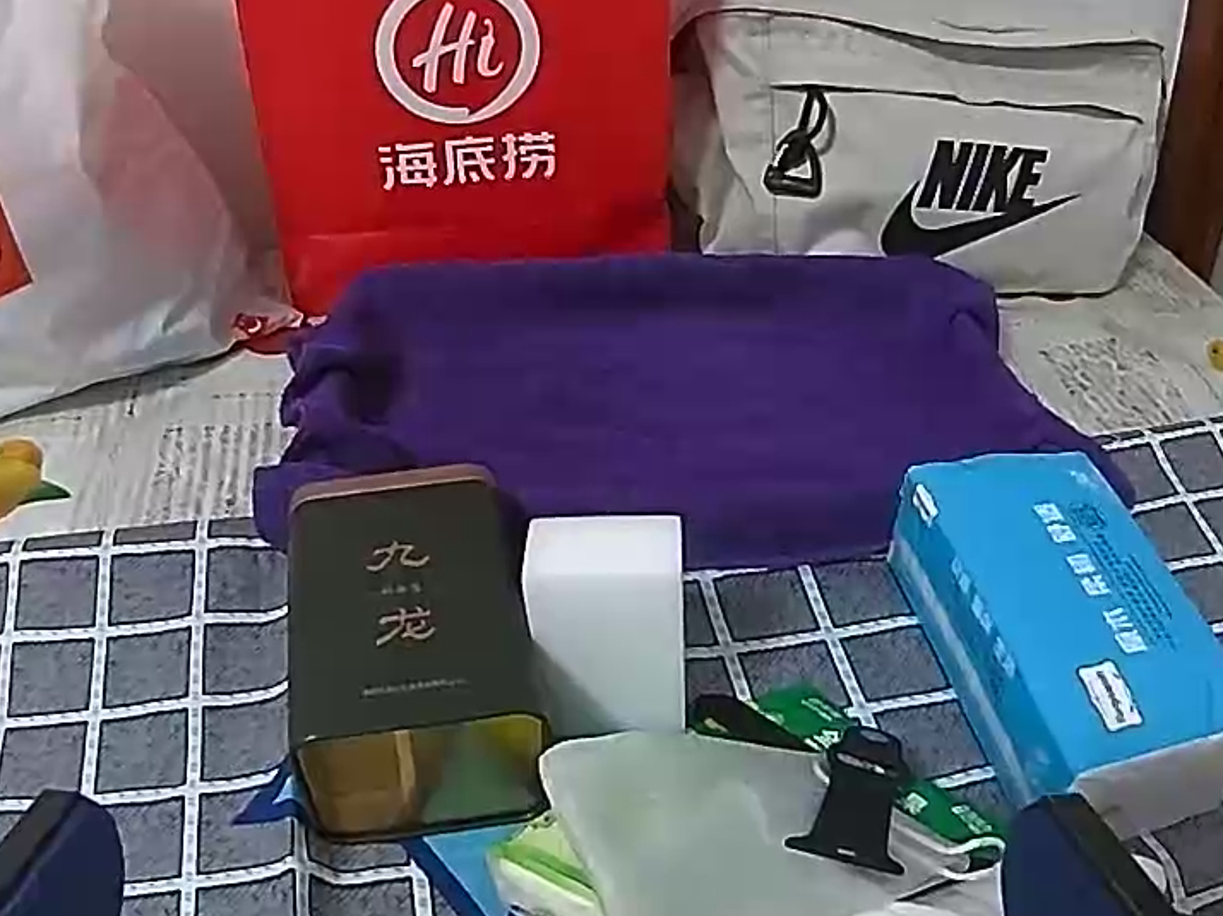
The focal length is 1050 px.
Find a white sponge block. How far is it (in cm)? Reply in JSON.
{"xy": [603, 624], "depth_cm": 33.6}
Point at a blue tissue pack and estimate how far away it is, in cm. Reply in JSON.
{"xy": [1073, 632], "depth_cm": 32.9}
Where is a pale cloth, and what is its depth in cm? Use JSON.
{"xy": [686, 826], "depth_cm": 27.9}
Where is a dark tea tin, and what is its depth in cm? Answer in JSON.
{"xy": [401, 649], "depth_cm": 32.6}
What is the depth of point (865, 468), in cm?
48.1
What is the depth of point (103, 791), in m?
0.350
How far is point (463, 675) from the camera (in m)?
0.319
